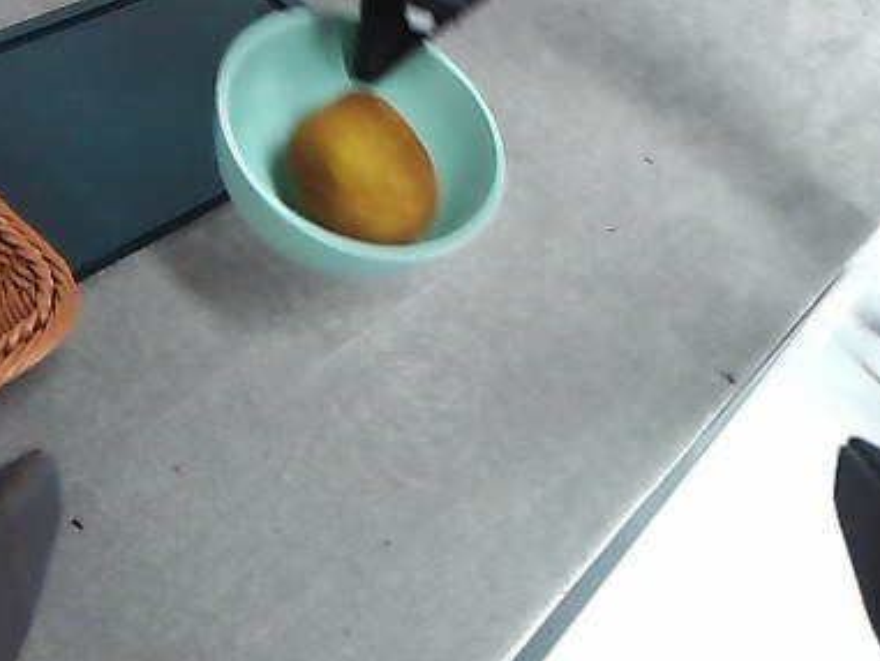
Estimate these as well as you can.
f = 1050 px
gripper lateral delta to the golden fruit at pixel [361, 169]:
42 mm left
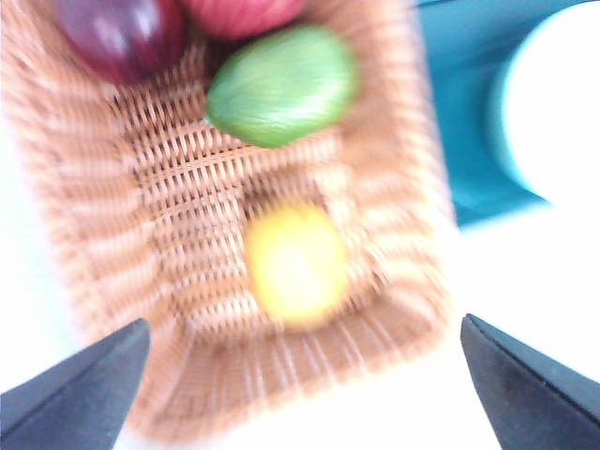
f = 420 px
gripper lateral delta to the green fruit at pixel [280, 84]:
15 mm left
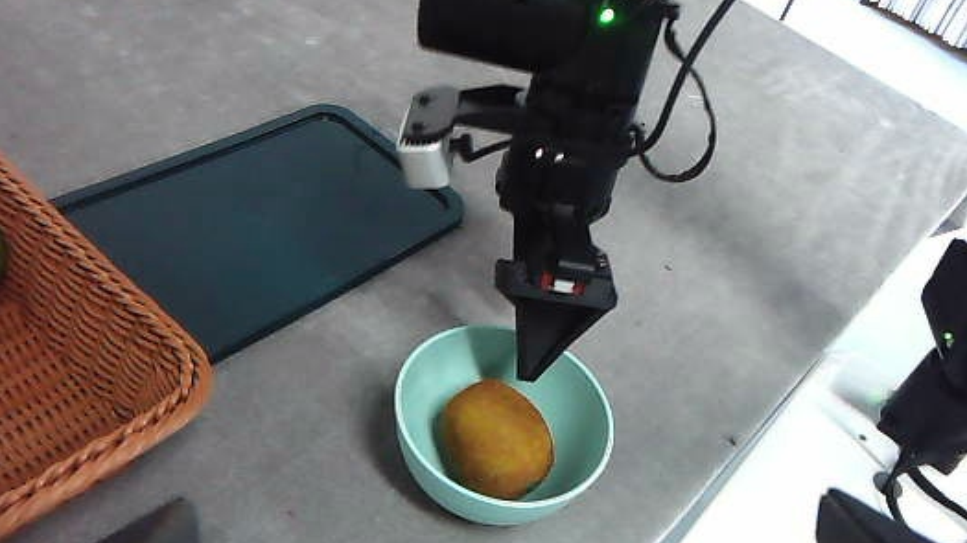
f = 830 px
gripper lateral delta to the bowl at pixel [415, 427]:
55 mm left
